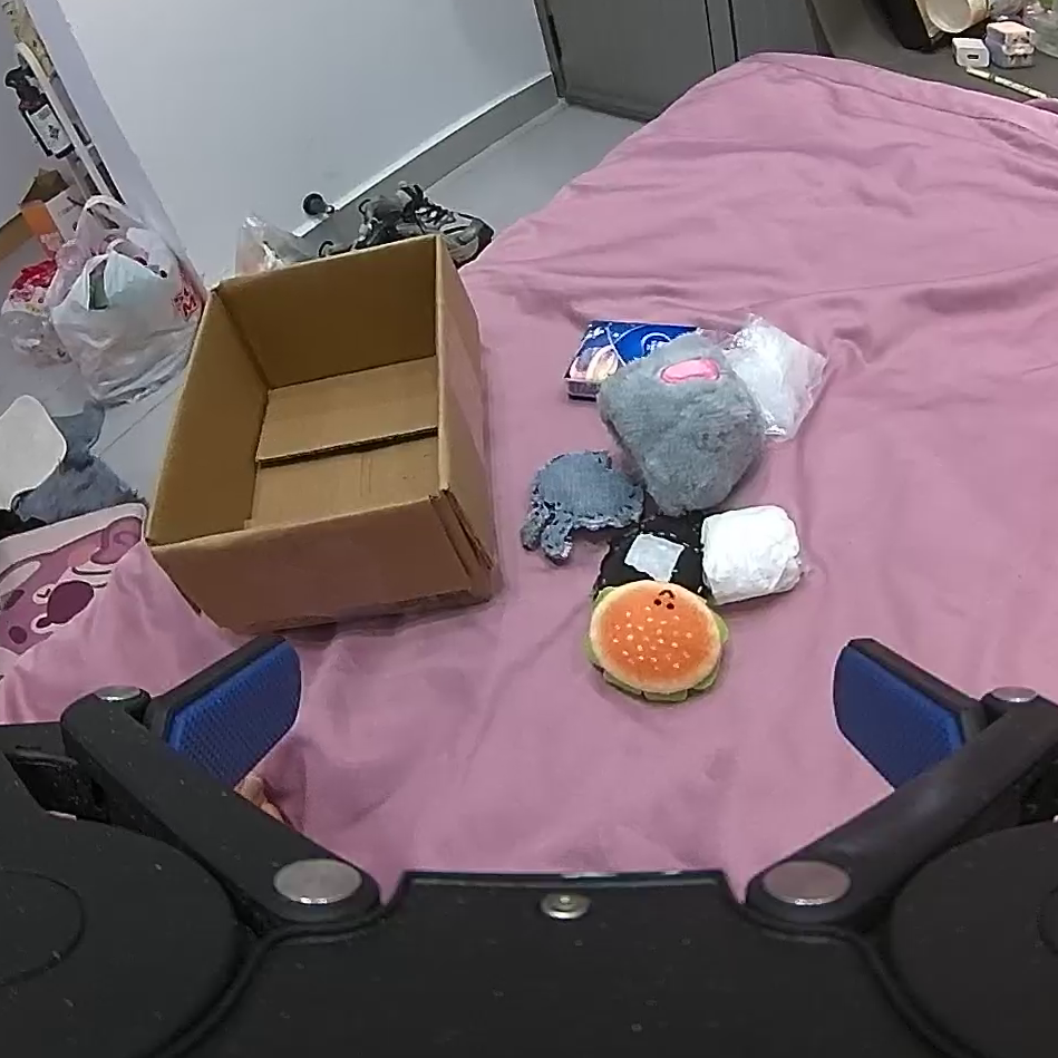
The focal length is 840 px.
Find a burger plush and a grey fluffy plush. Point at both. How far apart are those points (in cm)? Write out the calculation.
Burger plush: at (654, 636), depth ~ 36.0 cm
Grey fluffy plush: at (692, 435), depth ~ 38.4 cm
Difference in the image plane ~ 9.1 cm
Depth difference = 38.4 - 36.0 = 2.4 cm
Distance = sqrt(difference in the image plane**2 + depth difference**2) = sqrt(9.1**2 + 2.4**2) = 9.4 cm
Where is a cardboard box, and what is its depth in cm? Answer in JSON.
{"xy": [320, 485], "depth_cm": 49.9}
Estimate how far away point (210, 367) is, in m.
0.472
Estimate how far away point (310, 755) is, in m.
0.386
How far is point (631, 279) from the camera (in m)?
0.568
